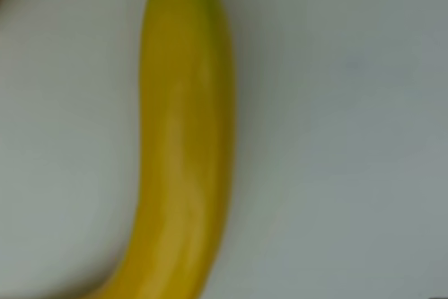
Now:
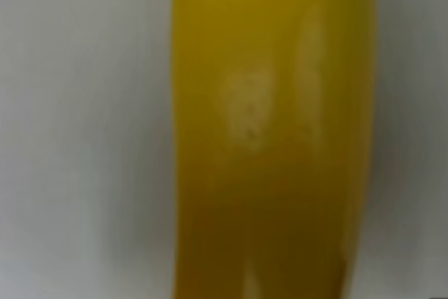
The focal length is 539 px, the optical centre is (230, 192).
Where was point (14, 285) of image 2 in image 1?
[34, 223]
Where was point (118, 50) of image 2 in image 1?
[105, 86]
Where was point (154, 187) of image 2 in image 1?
[122, 162]
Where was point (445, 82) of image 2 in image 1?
[275, 107]
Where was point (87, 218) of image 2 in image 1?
[82, 181]
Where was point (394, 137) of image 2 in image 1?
[251, 135]
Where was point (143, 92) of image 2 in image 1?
[117, 108]
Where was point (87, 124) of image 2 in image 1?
[85, 126]
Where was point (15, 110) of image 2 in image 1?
[45, 118]
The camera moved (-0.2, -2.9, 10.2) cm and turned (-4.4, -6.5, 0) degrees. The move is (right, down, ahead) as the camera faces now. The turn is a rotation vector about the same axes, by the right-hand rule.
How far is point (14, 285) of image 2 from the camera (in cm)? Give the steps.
Match in image 1: (34, 223)
Lens distortion: small
Corrected for the turn = (34, 223) rotated by (4.4, 6.5, 0) degrees = (101, 181)
Shift in y = 181 - 285 = -104 px
Pixels from centre = 181 - 192 = -11 px
Depth = (focal length * move down - pixels from centre * move ahead) / shift = (539 * (-2.9) - (-11) * 10.2) / (-104) = (-1563.1 - (-112.2)) / (-104) = -1450.9 / (-104) = 14.0 cm
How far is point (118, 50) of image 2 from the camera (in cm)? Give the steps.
Match in image 1: (105, 86)
Lens distortion: small
Corrected for the turn = (105, 86) rotated by (4.4, 6.5, 0) degrees = (166, 45)
Shift in x = 166 - 118 = 48 px
Pixels from centre = 166 - 230 = -64 px
Depth = (focal length * move right - pixels from centre * move ahead) / shift = (539 * (-0.2) - (-64) * 10.2) / 48 = (-107.8 - (-652.8)) / 48 = 545 / 48 = 11.4 cm
